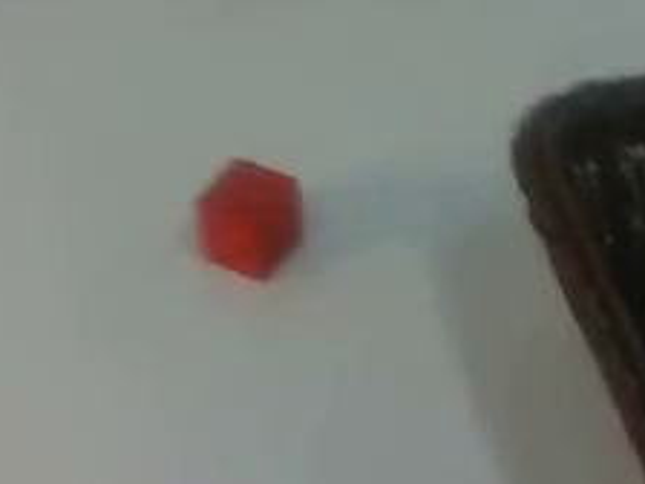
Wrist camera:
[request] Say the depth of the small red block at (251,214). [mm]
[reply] 632 millimetres
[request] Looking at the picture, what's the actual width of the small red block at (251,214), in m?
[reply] 0.042 metres
